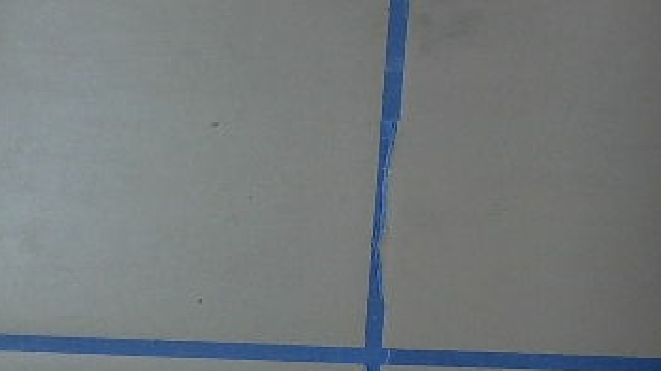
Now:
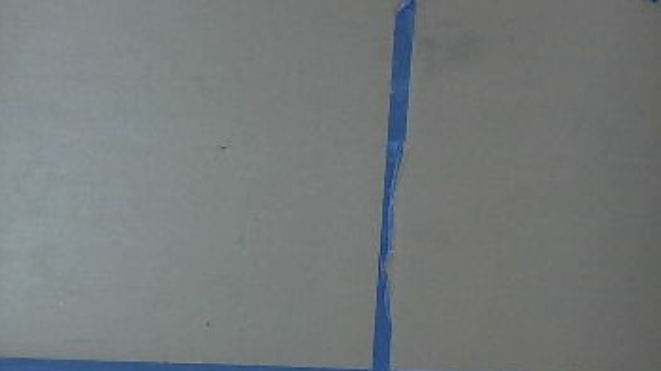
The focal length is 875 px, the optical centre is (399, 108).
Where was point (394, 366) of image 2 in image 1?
[386, 344]
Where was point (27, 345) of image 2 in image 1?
[17, 322]
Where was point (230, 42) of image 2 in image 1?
[223, 17]
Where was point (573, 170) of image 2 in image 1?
[568, 149]
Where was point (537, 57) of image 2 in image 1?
[533, 35]
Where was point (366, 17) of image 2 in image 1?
out of view
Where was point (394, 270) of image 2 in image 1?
[387, 248]
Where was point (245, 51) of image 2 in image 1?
[238, 27]
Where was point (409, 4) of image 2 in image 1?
out of view
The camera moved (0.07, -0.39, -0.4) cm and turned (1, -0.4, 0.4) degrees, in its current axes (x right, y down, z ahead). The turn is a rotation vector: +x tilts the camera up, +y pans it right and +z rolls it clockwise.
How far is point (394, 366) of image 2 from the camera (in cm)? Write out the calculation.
Same point in image 1: (386, 344)
Lens distortion: small
Without the rotation = (386, 344) rotated by (-1, 0.4, -0.4) degrees = (394, 361)
Parallax in y = 361 - 366 = -5 px, too small to triangulate
Depth by eye ≈ 50.1 cm
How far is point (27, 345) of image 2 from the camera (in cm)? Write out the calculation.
Same point in image 1: (17, 322)
Lens distortion: small
Without the rotation = (17, 322) rotated by (-1, 0.4, -0.4) degrees = (24, 340)
Parallax in y = 340 - 345 = -5 px, too small to triangulate
Depth by eye ≈ 48.9 cm
